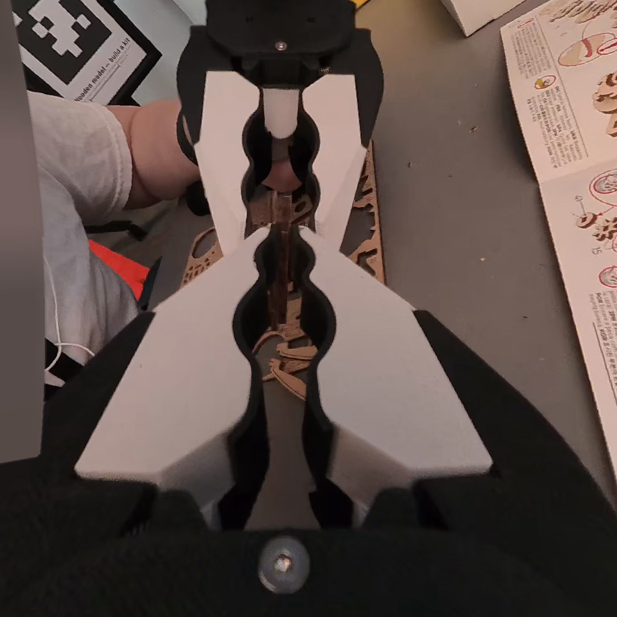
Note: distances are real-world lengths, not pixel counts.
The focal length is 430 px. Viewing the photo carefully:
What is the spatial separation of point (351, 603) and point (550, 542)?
1.12 inches

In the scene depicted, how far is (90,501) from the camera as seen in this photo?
62 millimetres

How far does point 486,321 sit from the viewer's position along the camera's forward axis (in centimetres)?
17.7

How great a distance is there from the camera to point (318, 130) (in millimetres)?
180

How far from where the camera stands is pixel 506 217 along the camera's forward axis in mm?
195

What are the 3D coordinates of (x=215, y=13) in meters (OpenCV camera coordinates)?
(-0.046, -0.145, 0.192)

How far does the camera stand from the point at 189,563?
0.175 ft

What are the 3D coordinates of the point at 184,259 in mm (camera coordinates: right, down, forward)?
(-113, -48, 381)

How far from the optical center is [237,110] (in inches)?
7.10

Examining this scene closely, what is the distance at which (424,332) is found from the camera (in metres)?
0.092

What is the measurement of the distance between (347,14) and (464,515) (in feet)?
0.719

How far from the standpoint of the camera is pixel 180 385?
7.9 cm

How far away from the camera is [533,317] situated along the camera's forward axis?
16.7 centimetres

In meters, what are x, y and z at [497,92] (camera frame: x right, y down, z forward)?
(0.107, -0.125, 0.238)
